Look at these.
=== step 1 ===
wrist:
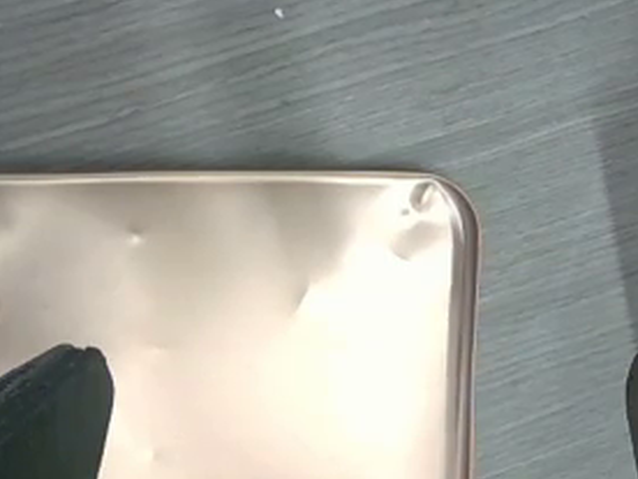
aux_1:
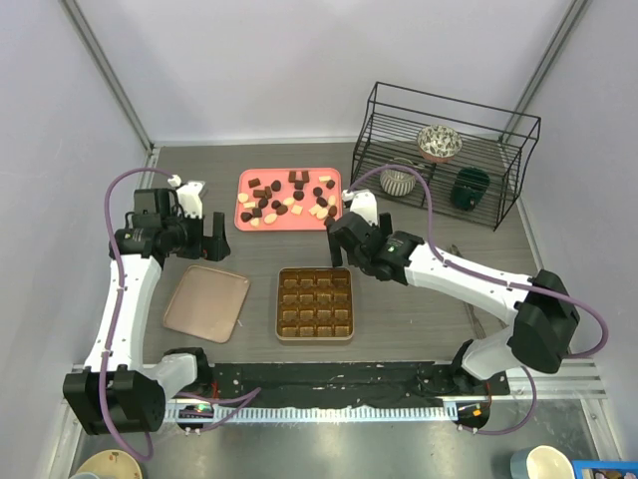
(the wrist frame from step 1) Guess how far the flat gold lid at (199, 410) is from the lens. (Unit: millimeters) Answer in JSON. {"result_mm": 319}
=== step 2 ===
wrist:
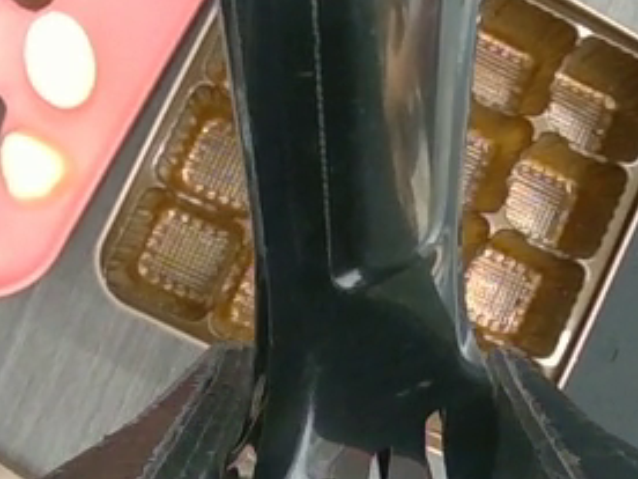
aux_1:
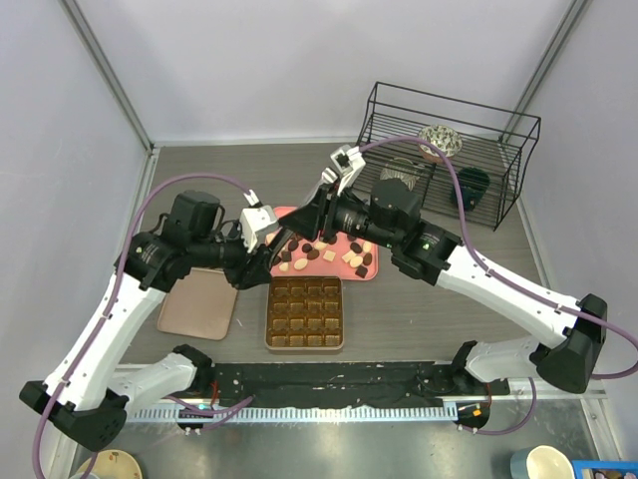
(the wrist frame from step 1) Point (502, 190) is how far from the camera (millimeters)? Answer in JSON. {"result_mm": 321}
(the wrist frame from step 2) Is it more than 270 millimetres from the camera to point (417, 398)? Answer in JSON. {"result": false}
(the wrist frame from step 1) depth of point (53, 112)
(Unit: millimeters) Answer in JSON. {"result_mm": 300}
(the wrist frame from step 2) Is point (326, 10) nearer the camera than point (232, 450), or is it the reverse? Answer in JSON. {"result": "point (326, 10)"}
